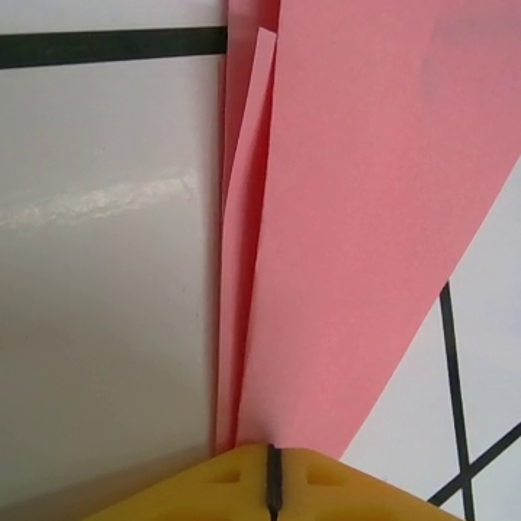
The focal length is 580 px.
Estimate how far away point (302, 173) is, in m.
0.096
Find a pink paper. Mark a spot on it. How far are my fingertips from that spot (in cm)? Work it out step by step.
Where the fingertips would meet: pixel (274, 476), depth: about 9.4 cm
Pink paper: pixel (247, 180), depth: about 9.0 cm
Ahead = object depth - fingertip depth = 9.0 - 9.4 = -0.4 cm
Right of the fingertips: about -0.4 cm
Down from the fingertips: about -4.8 cm
Distance = sqrt(ahead^2 + right^2 + down^2) = sqrt((-0.4)^2 + (-0.4)^2 + (-4.8)^2) = 4.8 cm
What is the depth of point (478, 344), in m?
0.135
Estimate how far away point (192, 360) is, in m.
0.087
